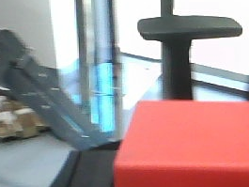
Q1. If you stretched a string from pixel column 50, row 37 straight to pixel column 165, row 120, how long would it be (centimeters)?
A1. Around 207.0 cm.

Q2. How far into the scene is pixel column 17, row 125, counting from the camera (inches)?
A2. Around 71.2 in.

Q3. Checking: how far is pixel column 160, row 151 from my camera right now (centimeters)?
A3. Around 9.2 cm.

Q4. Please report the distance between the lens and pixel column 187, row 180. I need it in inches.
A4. Around 3.5 in.

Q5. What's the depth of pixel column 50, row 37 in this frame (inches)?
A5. Around 83.8 in.

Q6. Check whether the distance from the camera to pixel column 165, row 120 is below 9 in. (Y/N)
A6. Y.

